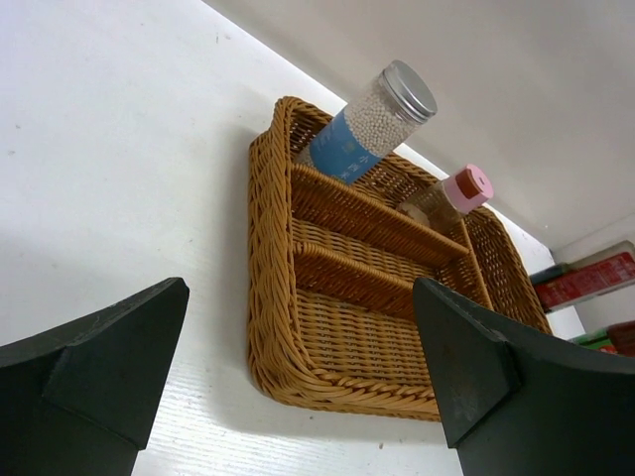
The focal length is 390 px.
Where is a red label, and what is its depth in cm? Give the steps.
Position in the image: (611, 272)
Edge pixels: (582, 268), (591, 293)
Apparent span = √((591 - 582)² + (293 - 268)²) = 27 px
Actual span ≈ 3.9 cm
Depth = focal length × actual span / apparent span = 390 × 3.9 / 27 = 56.3 cm
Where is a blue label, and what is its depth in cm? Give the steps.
Position in the image: (338, 156)
Edge pixels: (322, 130), (359, 176)
Apparent span = √((359 - 322)² + (176 - 130)²) = 59 px
Actual span ≈ 5.5 cm
Depth = focal length × actual span / apparent span = 390 × 5.5 / 59 = 36.4 cm
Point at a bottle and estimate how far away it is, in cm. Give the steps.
Position in the image: (398, 103)
Edge pixels: (345, 106), (389, 152)
Apparent span = √((389 - 345)² + (152 - 106)²) = 64 px
Actual span ≈ 5.6 cm
Depth = focal length × actual span / apparent span = 390 × 5.6 / 64 = 34.1 cm
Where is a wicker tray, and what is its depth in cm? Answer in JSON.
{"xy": [335, 258], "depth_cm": 29.5}
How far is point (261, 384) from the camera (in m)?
0.268
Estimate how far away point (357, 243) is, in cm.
41.7
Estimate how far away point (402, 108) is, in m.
0.312
